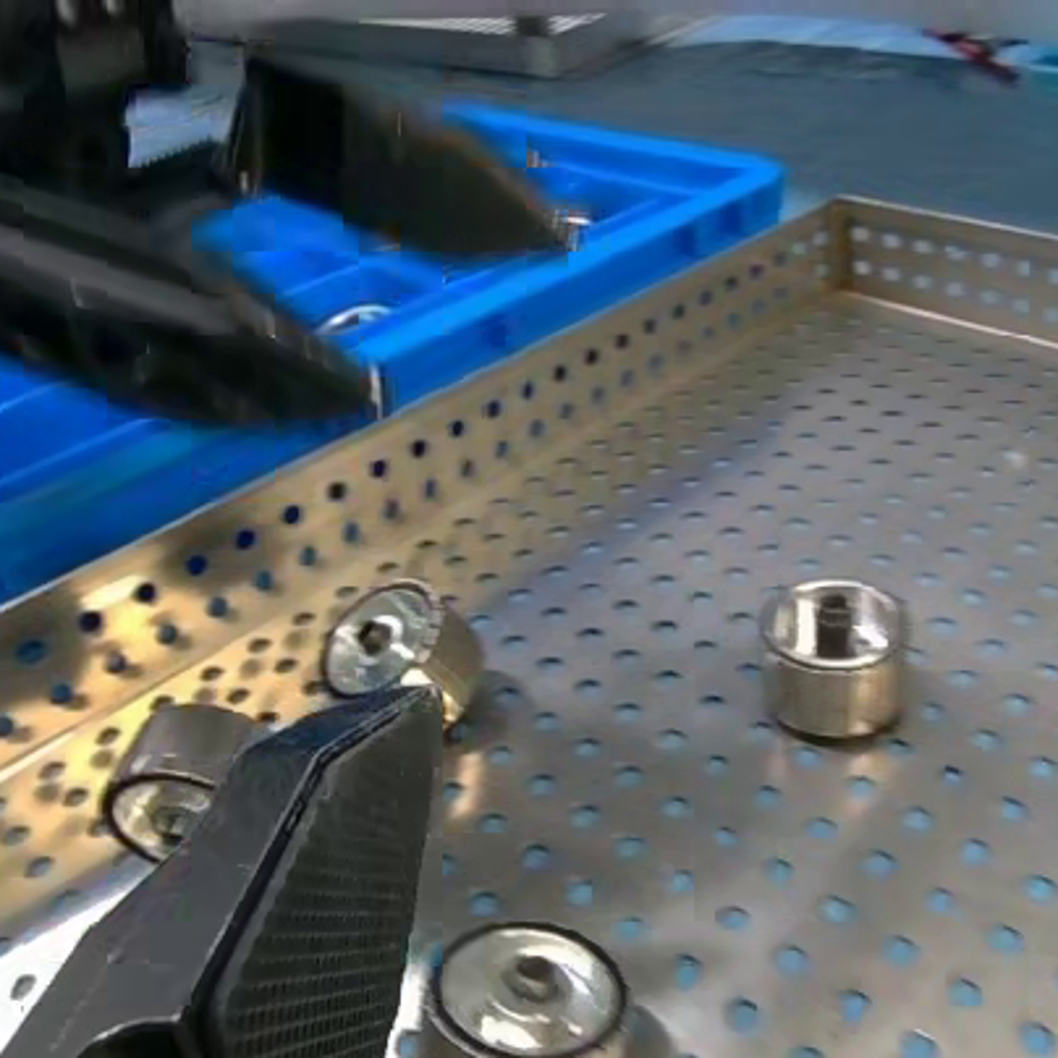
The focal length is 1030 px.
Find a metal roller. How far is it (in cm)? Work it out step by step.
Location: (527, 1001)
Edge pixels: (423, 1030), (621, 1057)
Size in the image = sqrt((621 - 423)^2 + (1057 - 1030)^2) = 200 px
Actual size ≈ 3.3 cm
Depth = focal length * actual size / size in the image = 1030 * 3.3 / 200 = 17.0 cm
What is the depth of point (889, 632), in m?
0.239
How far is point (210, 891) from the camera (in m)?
0.064
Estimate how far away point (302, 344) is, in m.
0.146
